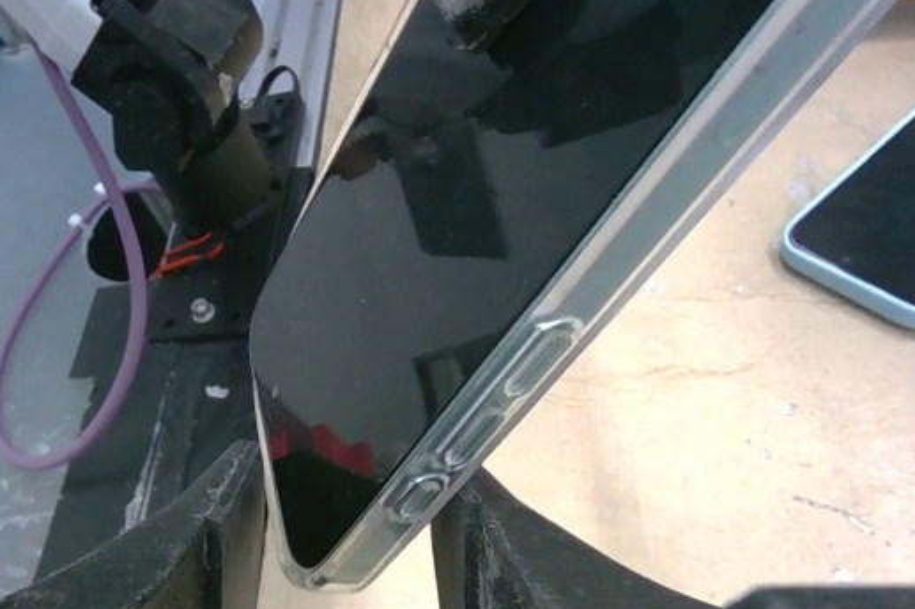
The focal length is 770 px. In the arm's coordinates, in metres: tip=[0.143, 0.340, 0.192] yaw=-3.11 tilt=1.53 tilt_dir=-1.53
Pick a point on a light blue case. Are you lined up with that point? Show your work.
Light blue case: at (905, 314)
Going straight down, the gripper lands at: (346, 454)
Offset right in the image ~ 0.189 m
Offset up in the image ~ 0.130 m
Image right, in the arm's axes = (cos(yaw), sin(yaw)) = (cos(-3.11), sin(-3.11)) = (-1.000, -0.032)
Image up, in the arm's axes = (-sin(yaw), cos(yaw)) = (0.032, -1.000)
Move = offset right * image right + offset up * image up = 0.189 * (-1.000, -0.032) + 0.130 * (0.032, -1.000) = (-0.185, -0.136) m
New position = tip + move = (0.143, 0.340) + (-0.185, -0.136) = (-0.042, 0.204) m
Distance to move = sqrt((-0.185)**2 + (-0.136)**2) = 0.230 m
Lined up (within 0.02 m)? 0.230 >= 0.02, so no
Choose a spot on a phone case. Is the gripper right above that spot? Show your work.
Phone case: at (696, 142)
Going straight down, the gripper lands at: (346, 454)
Offset right in the image ~ 0.058 m
Offset up in the image ~ -0.013 m, ignoring height (the point only appears above the landing spot because of the viewpoint)
Image right, in the arm's axes = (cos(yaw), sin(yaw)) = (cos(-3.11), sin(-3.11)) = (-1.000, -0.032)
Image up, in the arm's axes = (-sin(yaw), cos(yaw)) = (0.032, -1.000)
Move = offset right * image right + offset up * image up = 0.058 * (-1.000, -0.032) + (-0.013) * (0.032, -1.000) = (-0.058, 0.011) m
New position = tip + move = (0.143, 0.340) + (-0.058, 0.011) = (0.085, 0.351) m
Distance to move = sqrt((-0.058)**2 + 0.011**2) = 0.059 m
Lined up (within 0.02 m)? 0.059 >= 0.02, so no
